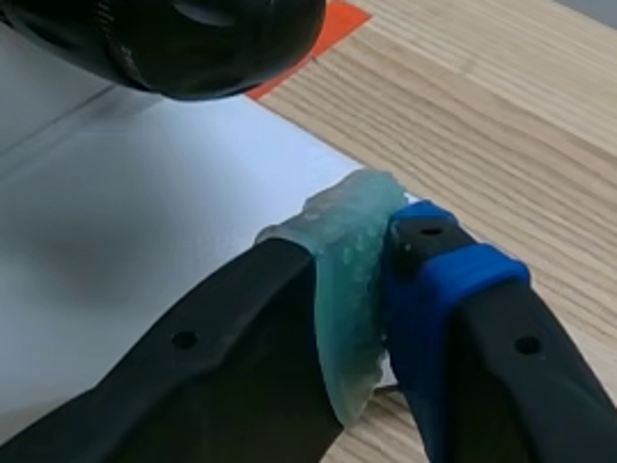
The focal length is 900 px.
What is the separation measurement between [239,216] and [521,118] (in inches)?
6.03

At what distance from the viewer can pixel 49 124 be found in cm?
22.9

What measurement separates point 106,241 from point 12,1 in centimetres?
6.1

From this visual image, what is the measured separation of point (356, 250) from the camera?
4.58 inches

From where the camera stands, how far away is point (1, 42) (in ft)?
0.668

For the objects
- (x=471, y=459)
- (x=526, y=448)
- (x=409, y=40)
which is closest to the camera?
(x=526, y=448)

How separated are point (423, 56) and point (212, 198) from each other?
0.165m

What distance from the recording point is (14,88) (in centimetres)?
21.5

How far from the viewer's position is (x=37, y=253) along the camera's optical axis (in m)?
0.216

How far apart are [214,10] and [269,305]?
81mm

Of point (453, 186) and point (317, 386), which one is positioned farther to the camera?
point (453, 186)

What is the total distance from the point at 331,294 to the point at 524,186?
217mm

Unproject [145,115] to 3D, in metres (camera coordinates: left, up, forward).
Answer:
(0.041, 0.030, 0.243)

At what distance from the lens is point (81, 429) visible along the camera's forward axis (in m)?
0.080

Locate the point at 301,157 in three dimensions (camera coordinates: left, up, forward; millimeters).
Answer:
(1, 20, 248)

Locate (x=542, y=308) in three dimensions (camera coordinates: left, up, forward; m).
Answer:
(-0.025, -0.008, 0.095)

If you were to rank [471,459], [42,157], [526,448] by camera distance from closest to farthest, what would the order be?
1. [526,448]
2. [471,459]
3. [42,157]

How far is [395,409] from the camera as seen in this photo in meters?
0.256

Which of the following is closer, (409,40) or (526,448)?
(526,448)

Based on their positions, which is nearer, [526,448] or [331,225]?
[526,448]

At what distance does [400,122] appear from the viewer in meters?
0.339

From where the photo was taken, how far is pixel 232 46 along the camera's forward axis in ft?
0.550

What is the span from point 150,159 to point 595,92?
0.197 meters
